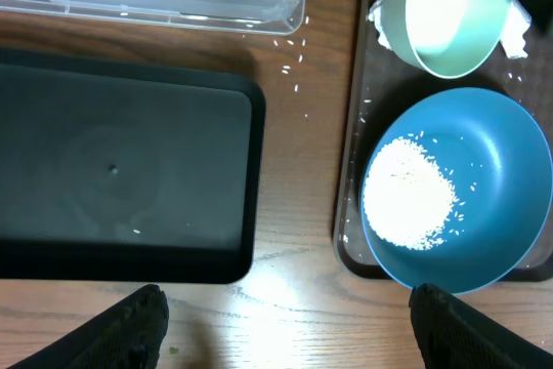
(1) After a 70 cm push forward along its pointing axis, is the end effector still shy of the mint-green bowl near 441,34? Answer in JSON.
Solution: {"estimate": false}
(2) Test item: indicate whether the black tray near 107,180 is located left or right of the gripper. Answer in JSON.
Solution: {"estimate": "left"}
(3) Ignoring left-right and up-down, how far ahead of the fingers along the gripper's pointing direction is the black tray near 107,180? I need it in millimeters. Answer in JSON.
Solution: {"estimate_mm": 204}
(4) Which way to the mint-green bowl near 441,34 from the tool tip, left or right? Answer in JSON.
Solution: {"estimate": "right"}
